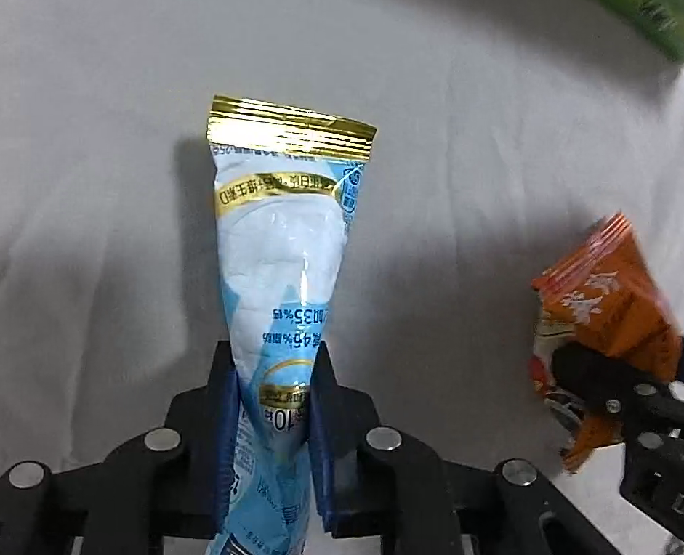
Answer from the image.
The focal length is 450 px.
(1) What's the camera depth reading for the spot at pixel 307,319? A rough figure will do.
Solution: Maybe 4 in.
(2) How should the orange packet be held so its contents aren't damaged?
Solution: Lightly, without squeezing hard
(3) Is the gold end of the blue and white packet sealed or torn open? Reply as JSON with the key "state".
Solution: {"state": "sealed"}
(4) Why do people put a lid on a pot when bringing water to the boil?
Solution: To keep the heat in
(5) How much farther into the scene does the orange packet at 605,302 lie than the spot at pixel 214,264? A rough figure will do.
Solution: 1 in farther.
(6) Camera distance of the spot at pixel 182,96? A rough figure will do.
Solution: Maybe 3 in.
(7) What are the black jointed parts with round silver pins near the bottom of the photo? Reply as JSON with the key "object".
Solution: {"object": "gripper fingers"}
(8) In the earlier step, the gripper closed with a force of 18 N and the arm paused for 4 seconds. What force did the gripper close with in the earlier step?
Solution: The gripper closed with a force of 18 N.
